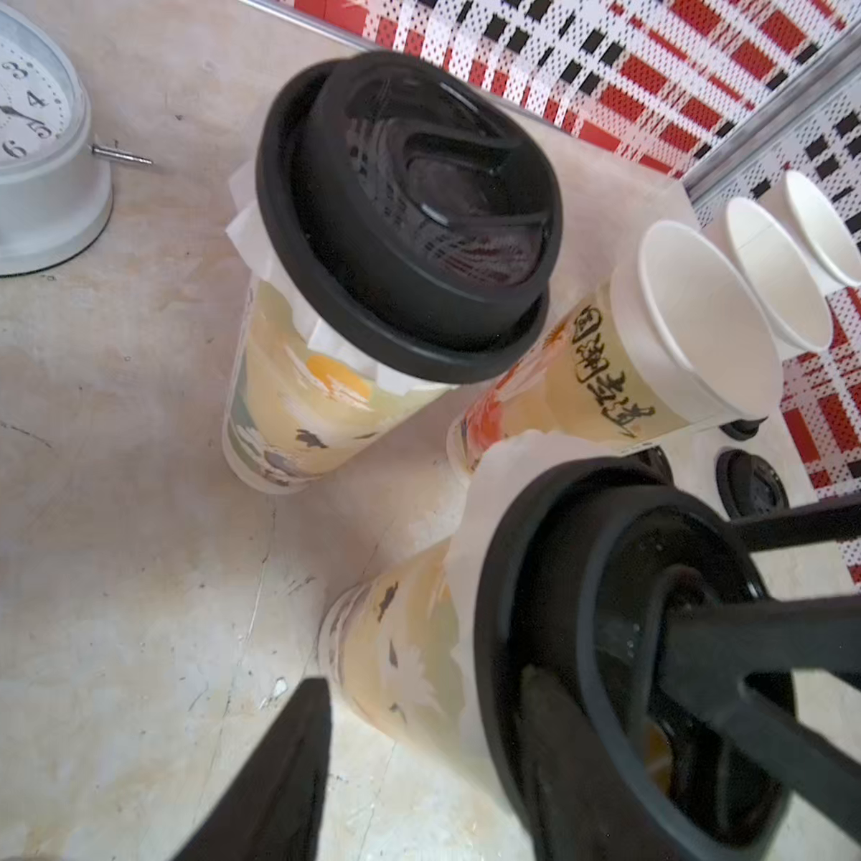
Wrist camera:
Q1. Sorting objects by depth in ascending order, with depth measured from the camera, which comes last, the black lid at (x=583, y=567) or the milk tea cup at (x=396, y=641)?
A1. the milk tea cup

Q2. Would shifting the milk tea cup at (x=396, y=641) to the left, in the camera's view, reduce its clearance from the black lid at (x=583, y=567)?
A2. no

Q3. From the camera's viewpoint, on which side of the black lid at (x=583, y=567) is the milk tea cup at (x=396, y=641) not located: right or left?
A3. right

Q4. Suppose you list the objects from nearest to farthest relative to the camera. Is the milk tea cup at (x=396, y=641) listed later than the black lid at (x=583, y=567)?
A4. yes

